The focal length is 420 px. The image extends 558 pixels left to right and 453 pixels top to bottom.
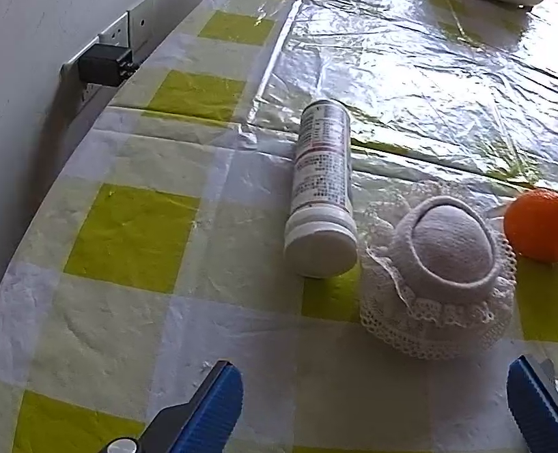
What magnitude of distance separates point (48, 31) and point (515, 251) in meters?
0.526

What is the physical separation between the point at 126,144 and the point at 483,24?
0.460 metres

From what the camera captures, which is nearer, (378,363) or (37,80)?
(378,363)

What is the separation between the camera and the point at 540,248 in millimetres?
207

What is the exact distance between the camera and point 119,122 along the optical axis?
243 mm

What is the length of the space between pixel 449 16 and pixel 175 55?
34.5cm

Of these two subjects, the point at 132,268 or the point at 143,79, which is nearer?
the point at 132,268

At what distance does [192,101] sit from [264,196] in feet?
0.303

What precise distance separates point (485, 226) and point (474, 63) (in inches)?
10.57

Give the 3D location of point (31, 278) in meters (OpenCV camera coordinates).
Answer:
(-0.119, 0.022, 0.173)

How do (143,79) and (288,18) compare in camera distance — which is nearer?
(143,79)

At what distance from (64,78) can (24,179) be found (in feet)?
0.449

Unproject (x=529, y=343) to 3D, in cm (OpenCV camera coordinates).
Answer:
(12.4, 5.9, 17.8)

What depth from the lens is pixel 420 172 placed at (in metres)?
0.247

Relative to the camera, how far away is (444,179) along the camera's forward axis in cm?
24.6

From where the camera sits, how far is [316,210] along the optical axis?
0.177 m

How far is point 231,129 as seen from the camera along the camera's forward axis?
249 millimetres

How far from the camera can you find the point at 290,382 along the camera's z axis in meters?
0.159

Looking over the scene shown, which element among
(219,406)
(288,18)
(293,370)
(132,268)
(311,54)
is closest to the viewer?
(219,406)

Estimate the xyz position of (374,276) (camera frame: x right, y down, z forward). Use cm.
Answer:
(3.7, 2.0, 16.0)

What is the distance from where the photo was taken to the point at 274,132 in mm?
252

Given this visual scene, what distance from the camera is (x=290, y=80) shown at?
29.1 centimetres

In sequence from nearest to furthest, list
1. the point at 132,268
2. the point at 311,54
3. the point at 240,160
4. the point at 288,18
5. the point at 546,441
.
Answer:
the point at 546,441, the point at 132,268, the point at 240,160, the point at 311,54, the point at 288,18
